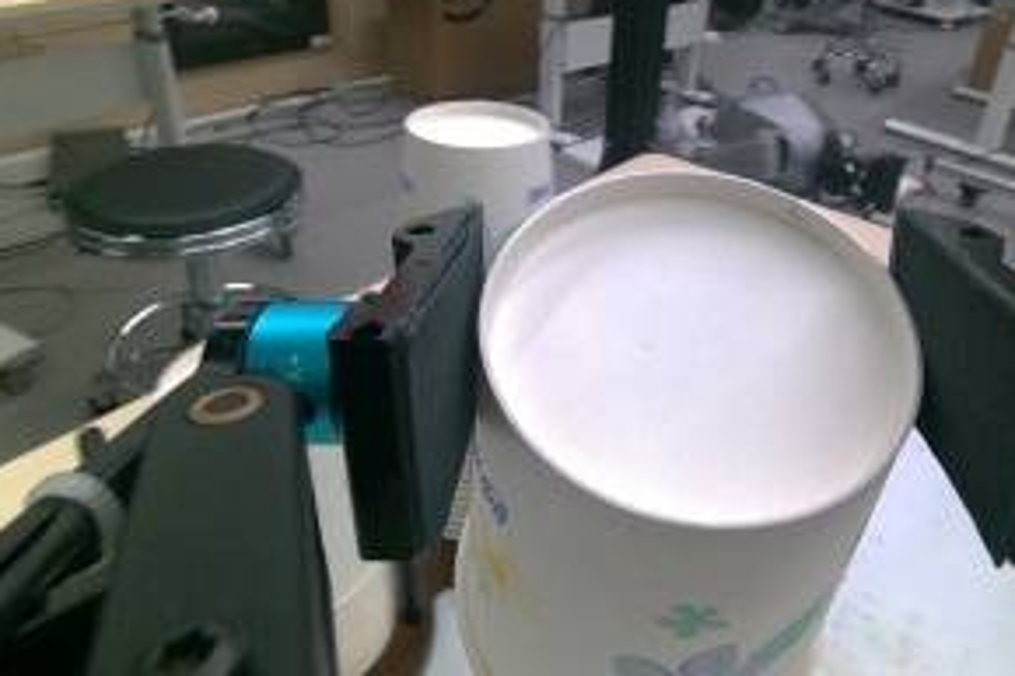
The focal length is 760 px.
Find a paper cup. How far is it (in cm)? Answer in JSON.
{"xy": [477, 159], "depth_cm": 26.4}
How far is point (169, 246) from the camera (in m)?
1.004
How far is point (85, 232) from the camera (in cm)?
100.5
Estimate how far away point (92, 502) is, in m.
0.066
